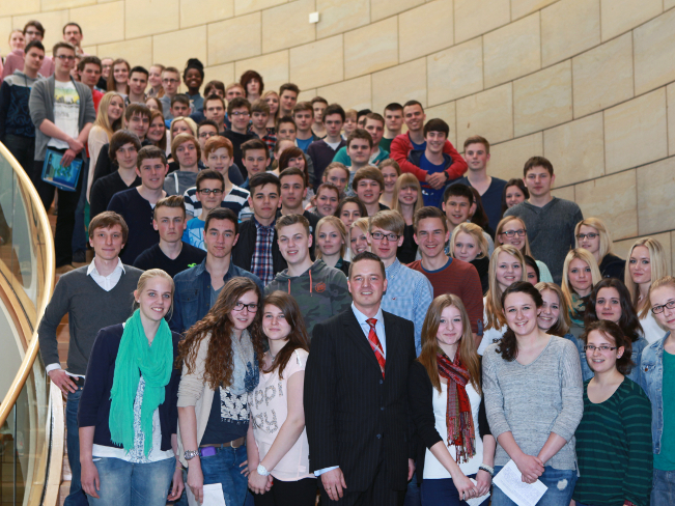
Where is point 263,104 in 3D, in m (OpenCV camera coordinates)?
(-0.81, -1.65, 8.45)

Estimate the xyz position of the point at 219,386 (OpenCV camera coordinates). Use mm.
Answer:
(-581, 655, 3753)

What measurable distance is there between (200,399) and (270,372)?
36 cm

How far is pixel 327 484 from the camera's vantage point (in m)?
3.47

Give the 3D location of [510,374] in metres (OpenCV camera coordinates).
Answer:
(0.85, 0.60, 3.73)

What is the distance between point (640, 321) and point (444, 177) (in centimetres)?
311

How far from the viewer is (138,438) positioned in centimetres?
366

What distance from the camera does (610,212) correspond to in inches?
295

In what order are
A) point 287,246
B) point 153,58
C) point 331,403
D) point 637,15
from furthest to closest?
point 153,58 > point 637,15 > point 287,246 > point 331,403

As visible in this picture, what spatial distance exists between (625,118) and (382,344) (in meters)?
4.77

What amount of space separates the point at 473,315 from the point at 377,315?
0.95m

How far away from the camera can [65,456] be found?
16.3ft

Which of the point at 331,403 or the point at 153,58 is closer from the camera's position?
the point at 331,403

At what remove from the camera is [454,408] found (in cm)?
373

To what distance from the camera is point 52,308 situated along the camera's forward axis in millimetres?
4253

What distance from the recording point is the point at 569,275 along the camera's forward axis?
493 centimetres

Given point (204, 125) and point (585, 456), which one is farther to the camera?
point (204, 125)

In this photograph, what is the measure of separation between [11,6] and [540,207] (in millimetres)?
12161

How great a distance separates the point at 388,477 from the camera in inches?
140

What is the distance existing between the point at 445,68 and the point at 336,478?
7.52 m

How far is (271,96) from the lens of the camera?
9228 mm

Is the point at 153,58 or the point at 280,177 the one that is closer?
the point at 280,177

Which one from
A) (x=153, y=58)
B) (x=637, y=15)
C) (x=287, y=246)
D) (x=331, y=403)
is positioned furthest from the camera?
(x=153, y=58)
